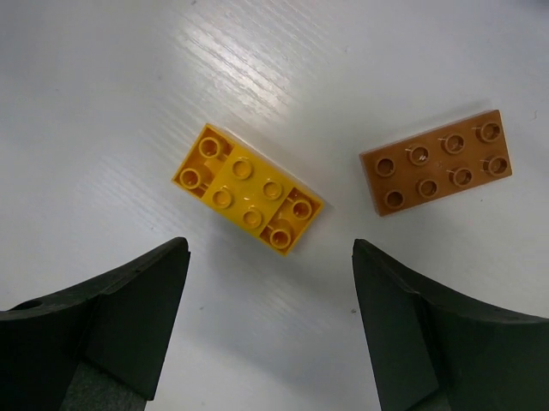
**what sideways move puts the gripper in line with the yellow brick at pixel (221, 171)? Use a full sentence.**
For the fingers to line up with the yellow brick at pixel (221, 171), the hand should shift 2.1 cm left.

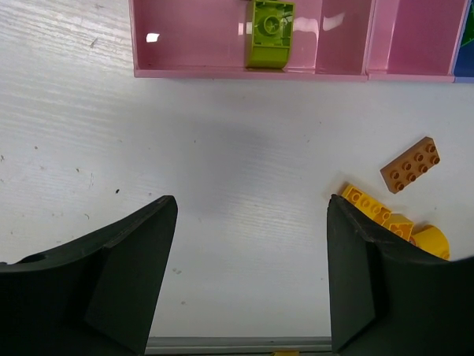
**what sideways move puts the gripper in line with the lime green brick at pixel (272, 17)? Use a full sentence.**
For the fingers to line up with the lime green brick at pixel (272, 17), the hand should shift 2.0 cm right.

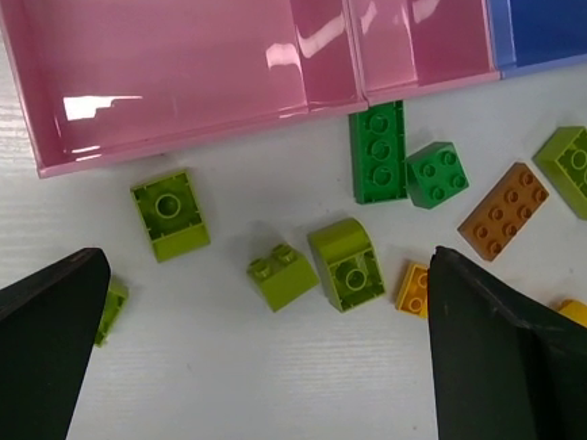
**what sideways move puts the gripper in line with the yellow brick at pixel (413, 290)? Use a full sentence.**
For the fingers to line up with the yellow brick at pixel (413, 290), the hand should shift 9.8 cm right.

